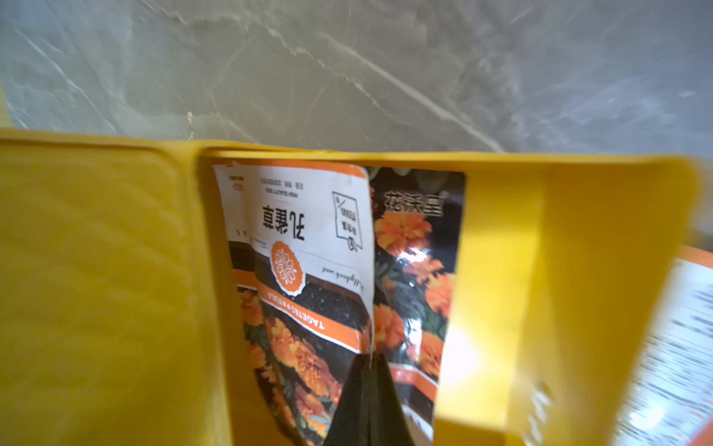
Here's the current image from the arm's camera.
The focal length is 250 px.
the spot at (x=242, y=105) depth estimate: 24 cm
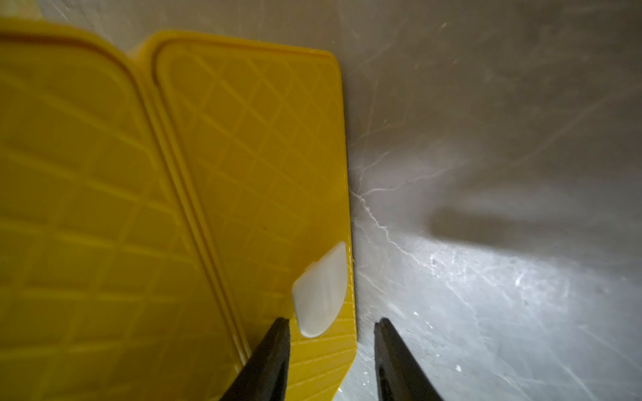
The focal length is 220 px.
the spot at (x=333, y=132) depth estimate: 10 cm
